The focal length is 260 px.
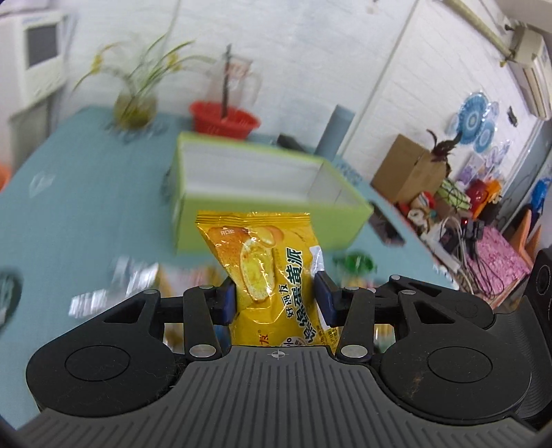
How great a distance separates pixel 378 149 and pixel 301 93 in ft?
1.333

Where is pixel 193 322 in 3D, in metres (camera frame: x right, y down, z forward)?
(-0.029, 0.034, 0.074)

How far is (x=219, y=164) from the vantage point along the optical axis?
1.326 ft

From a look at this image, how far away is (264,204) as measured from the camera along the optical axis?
284mm

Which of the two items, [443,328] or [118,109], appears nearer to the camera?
[443,328]

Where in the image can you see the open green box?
(262, 192)

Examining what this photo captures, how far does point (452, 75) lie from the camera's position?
0.794 meters

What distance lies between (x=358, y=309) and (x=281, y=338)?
0.054 m

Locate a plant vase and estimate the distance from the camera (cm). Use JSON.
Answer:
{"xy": [135, 107], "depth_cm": 46.8}

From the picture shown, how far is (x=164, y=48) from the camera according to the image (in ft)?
1.665

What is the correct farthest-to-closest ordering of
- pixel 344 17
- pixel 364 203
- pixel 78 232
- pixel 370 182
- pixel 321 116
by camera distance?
pixel 370 182, pixel 321 116, pixel 344 17, pixel 364 203, pixel 78 232

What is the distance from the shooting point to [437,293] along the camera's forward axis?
15.1 cm

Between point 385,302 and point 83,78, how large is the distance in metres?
0.800

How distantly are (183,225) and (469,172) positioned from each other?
1.615m

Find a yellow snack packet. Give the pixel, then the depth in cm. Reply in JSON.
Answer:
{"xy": [265, 261], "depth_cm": 13.7}

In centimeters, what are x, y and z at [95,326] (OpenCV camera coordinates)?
(-5.9, 3.5, 6.0)

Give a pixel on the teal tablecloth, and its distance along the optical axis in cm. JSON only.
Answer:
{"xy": [69, 214], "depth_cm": 25.5}

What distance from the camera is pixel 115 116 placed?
0.462 metres

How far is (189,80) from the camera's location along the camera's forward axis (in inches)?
23.42

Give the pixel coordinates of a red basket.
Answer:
(226, 122)

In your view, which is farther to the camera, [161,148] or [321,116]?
[321,116]

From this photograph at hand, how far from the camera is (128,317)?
77mm
